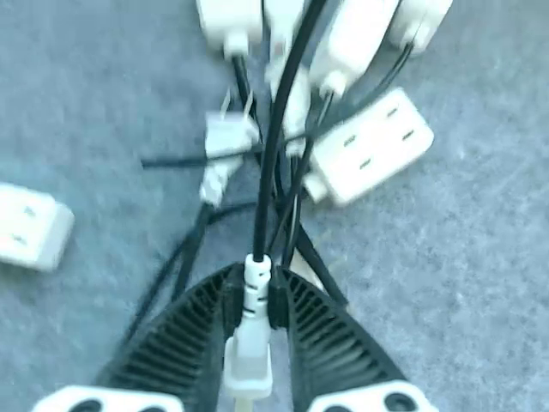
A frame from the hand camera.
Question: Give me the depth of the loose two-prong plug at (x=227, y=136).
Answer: Its depth is about 17.7 cm.

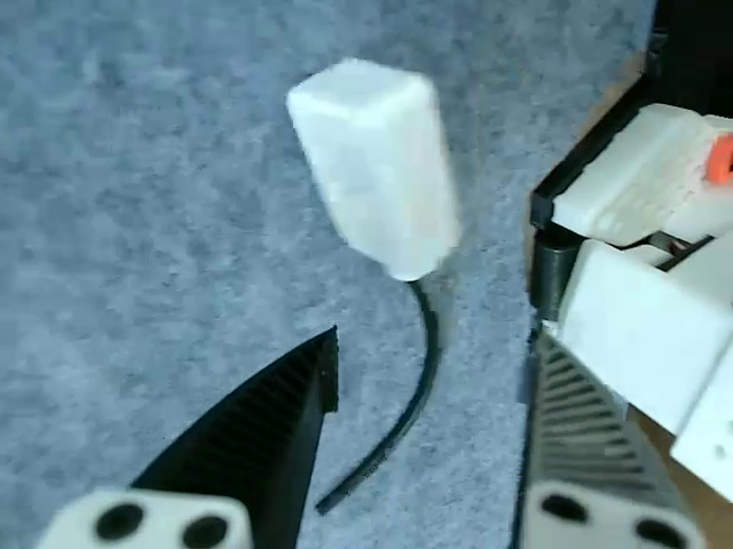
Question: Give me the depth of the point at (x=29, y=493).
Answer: Its depth is about 13.8 cm.

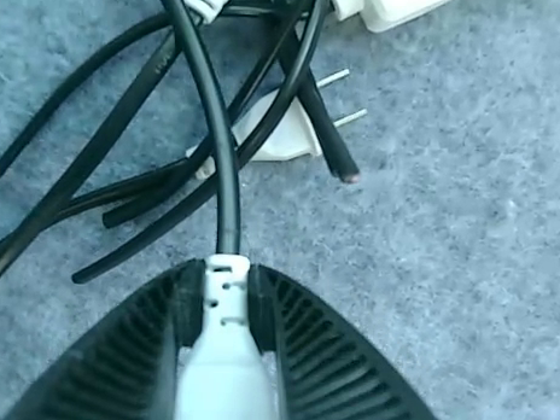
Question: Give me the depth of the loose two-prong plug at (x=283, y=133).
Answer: Its depth is about 15.3 cm.

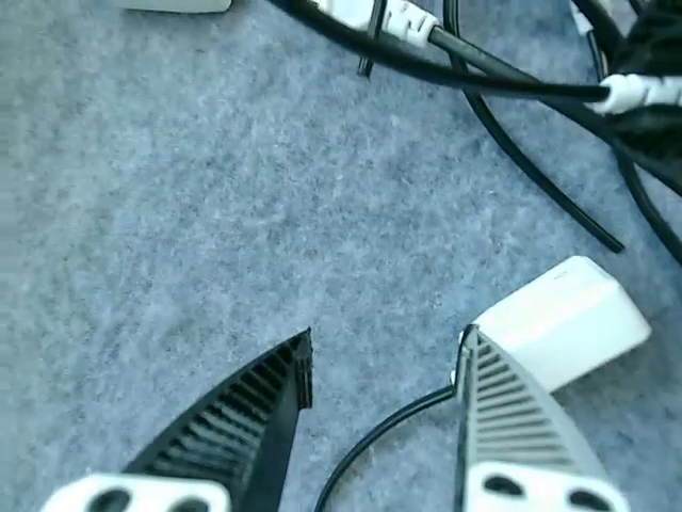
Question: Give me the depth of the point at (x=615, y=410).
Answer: Its depth is about 16.6 cm.

